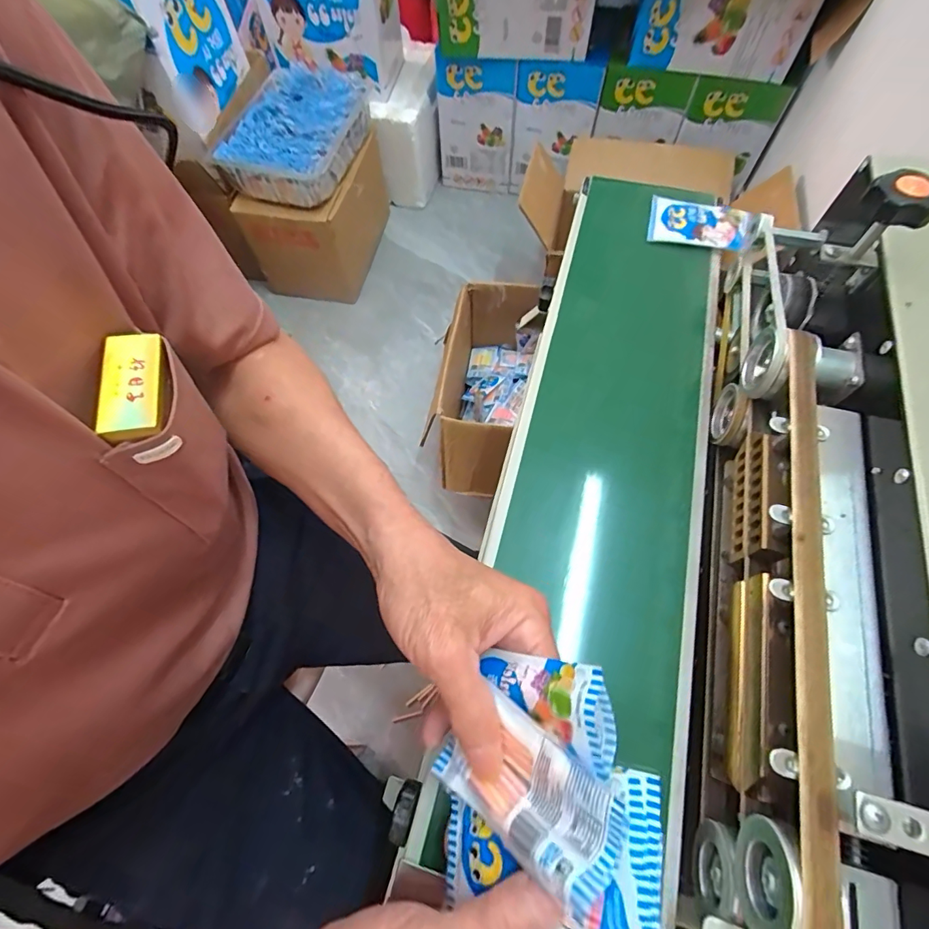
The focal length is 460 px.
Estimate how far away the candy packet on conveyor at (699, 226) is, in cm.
46.9
